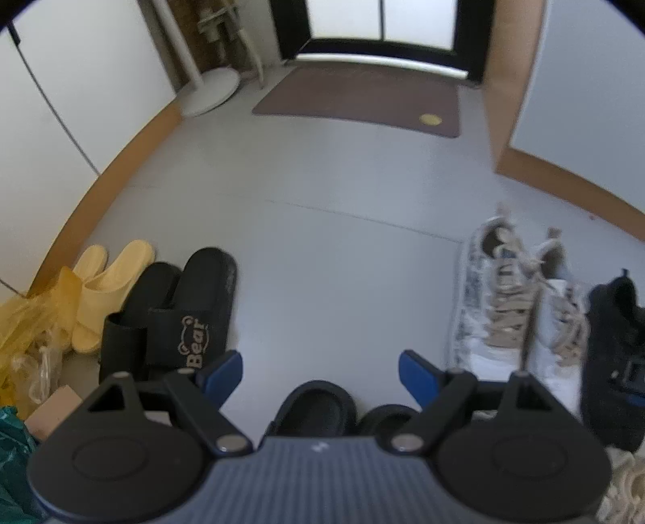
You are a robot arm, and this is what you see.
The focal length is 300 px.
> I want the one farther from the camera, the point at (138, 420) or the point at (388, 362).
The point at (388, 362).
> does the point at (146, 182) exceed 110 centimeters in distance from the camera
Nope.
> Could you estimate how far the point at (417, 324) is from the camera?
42.7 centimeters.
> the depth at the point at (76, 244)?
57.5 centimeters.
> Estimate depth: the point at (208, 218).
57.1 centimeters.
